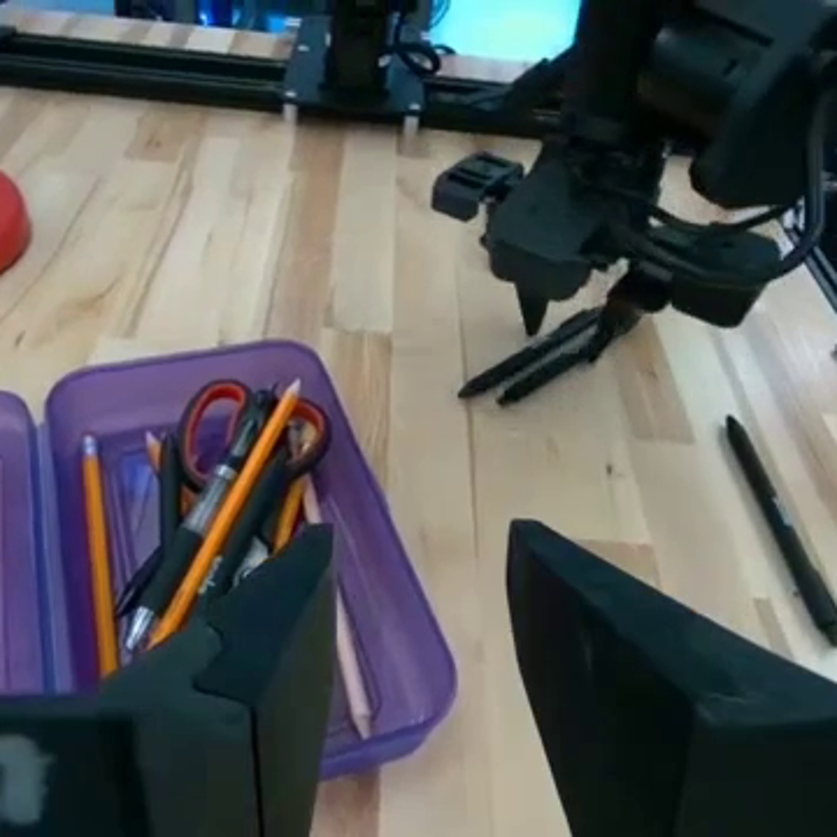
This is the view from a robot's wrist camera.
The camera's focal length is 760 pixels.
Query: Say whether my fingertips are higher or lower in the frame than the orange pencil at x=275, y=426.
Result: Lower
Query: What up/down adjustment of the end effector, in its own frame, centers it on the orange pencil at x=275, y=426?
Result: Down by 2.6 in
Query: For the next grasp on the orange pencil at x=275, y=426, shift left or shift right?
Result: Left
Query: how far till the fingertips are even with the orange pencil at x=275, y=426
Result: 9.3 in
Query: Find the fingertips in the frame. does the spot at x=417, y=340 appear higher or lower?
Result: Higher
